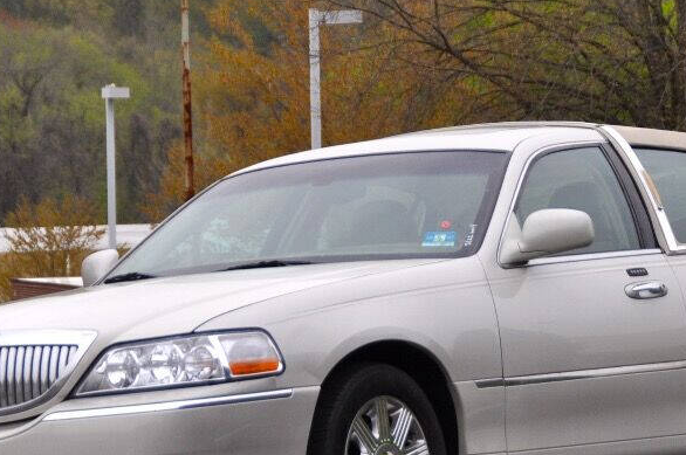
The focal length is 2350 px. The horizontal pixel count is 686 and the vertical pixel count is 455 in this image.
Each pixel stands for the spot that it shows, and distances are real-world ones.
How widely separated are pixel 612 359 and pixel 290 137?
45.3m

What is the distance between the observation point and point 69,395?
8302mm

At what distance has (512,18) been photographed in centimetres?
3576

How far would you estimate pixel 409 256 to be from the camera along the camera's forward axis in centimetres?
924

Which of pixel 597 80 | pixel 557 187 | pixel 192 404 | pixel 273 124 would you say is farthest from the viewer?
pixel 273 124

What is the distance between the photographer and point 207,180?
2189 inches

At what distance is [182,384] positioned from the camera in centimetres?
825

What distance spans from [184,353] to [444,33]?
26268 mm

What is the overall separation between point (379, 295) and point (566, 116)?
26.2m

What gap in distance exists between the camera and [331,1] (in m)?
35.1

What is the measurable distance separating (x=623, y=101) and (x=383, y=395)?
26.3m

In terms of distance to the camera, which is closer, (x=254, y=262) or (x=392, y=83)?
(x=254, y=262)

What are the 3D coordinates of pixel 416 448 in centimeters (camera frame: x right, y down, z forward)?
(27, 82, 875)

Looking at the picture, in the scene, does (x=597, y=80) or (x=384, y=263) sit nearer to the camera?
(x=384, y=263)

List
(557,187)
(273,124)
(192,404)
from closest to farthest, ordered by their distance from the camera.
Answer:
(192,404)
(557,187)
(273,124)

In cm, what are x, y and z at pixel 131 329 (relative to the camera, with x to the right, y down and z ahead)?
(-75, 36, 836)

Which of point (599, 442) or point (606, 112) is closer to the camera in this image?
point (599, 442)

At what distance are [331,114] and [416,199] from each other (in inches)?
1682

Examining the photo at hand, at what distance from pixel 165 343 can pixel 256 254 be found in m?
1.31

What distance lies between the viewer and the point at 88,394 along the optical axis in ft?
27.2

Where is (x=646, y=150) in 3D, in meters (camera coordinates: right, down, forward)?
(1.35, -0.34, 10.39)

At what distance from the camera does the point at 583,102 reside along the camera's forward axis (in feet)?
113

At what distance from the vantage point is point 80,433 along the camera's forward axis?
323 inches
